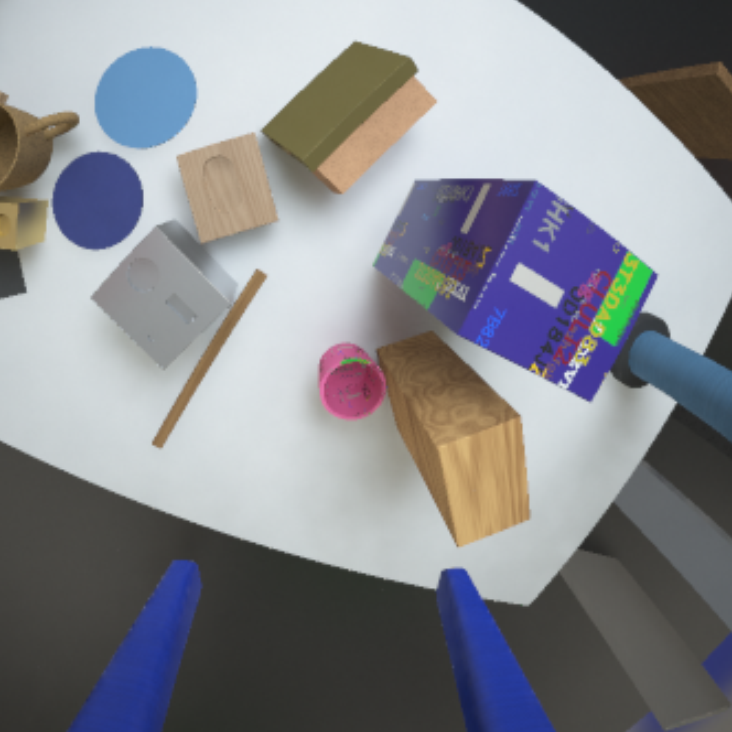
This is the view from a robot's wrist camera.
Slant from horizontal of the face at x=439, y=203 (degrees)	90
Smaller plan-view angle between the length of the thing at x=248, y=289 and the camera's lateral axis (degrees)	54
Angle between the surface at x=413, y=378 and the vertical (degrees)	0
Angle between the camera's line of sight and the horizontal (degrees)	66
